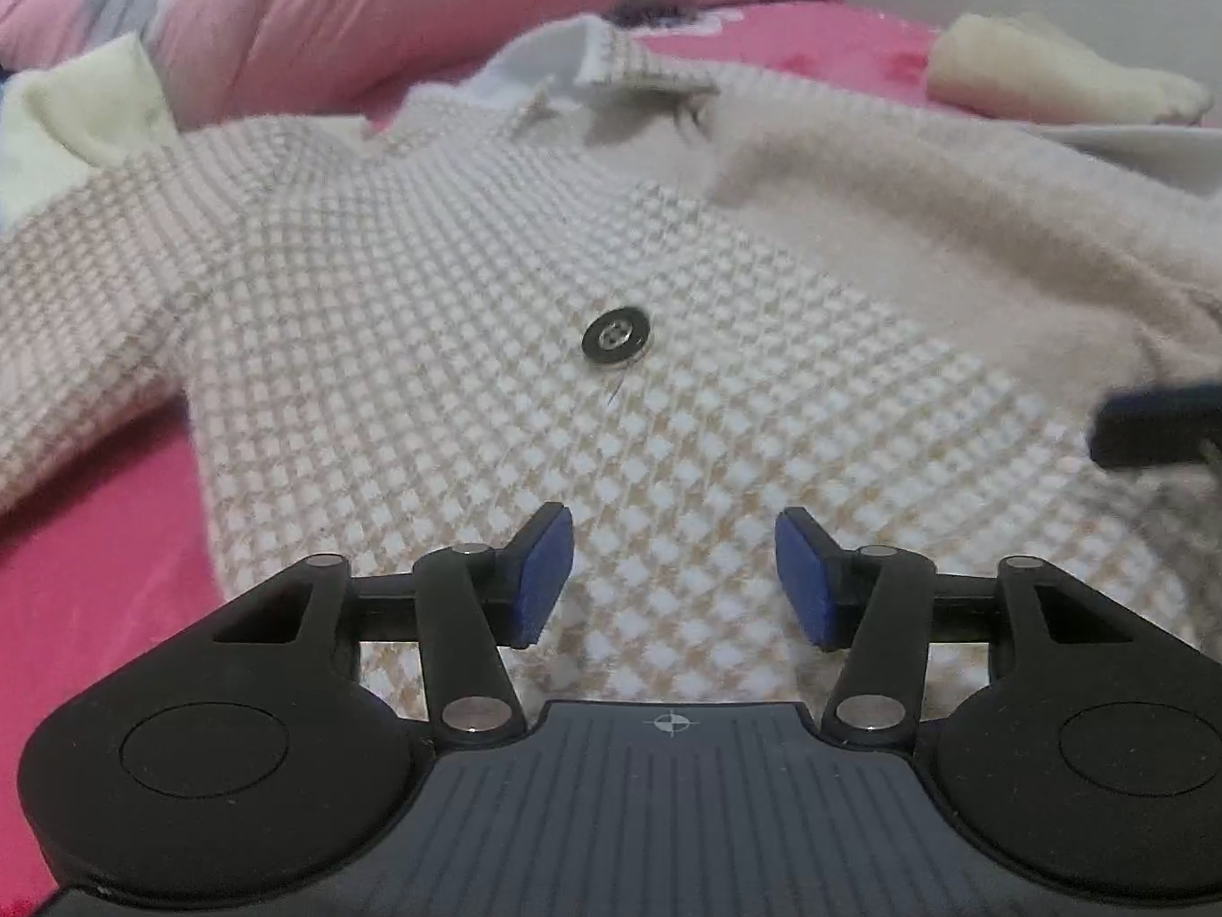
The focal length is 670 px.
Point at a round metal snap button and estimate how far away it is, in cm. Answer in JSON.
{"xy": [615, 337], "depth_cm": 25.1}
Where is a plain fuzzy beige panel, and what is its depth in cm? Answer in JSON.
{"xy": [922, 242], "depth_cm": 28.0}
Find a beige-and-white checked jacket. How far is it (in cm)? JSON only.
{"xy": [459, 349], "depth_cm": 26.6}
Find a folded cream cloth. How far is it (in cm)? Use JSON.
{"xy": [1064, 77], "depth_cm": 43.8}
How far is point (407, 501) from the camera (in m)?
0.20
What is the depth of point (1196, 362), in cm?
18.9
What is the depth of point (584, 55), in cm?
46.1
